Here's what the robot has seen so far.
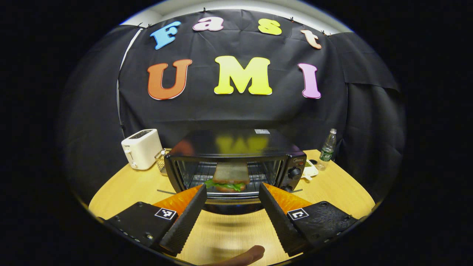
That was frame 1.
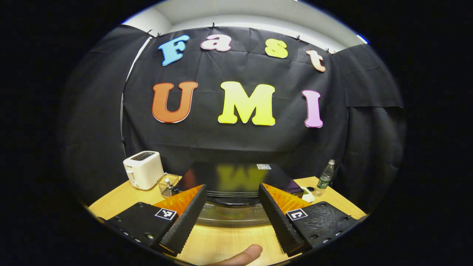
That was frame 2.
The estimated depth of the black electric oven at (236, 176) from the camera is thirty centimetres.
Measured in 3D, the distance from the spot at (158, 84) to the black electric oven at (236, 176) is seventy-three centimetres.
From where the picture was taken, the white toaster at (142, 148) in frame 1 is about thirty-seven centimetres away.
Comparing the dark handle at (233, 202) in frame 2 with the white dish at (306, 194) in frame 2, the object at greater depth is the white dish.
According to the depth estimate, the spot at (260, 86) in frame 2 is sixty-two centimetres from the camera.
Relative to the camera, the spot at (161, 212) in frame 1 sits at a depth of six centimetres.
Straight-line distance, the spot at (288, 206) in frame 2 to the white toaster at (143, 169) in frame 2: fifty-one centimetres.
